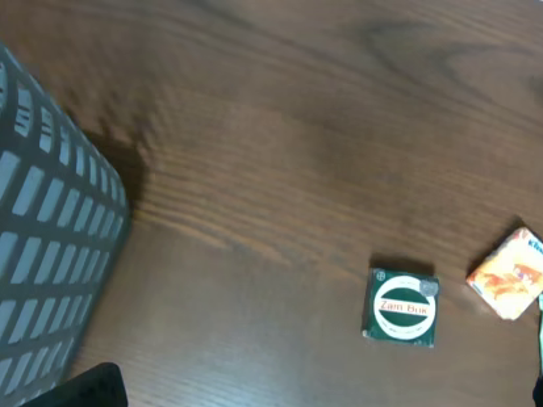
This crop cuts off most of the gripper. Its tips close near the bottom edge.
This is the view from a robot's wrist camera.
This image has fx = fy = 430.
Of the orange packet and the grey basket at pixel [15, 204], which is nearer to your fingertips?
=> the grey basket
